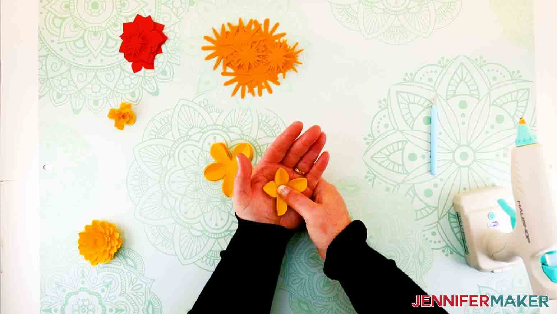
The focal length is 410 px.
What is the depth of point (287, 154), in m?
0.684
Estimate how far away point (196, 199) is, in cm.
72.0
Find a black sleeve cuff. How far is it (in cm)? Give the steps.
Location: (258, 239)
Edge pixels: (230, 241), (291, 236)
Size in pixels = √((291 - 230)² + (241 - 236)²) = 61 px
Physical size ≈ 10.2 cm
Distance = focal length × physical size / size in pixels = 410 × 10.2 / 61 = 68.6 cm
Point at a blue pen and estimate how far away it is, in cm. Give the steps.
Location: (433, 139)
Edge pixels: (433, 174), (434, 97)
Size in pixels = √((434 - 433)² + (174 - 97)²) = 77 px
Physical size ≈ 13.3 cm
Distance = focal length × physical size / size in pixels = 410 × 13.3 / 77 = 70.8 cm
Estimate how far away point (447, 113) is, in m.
0.714
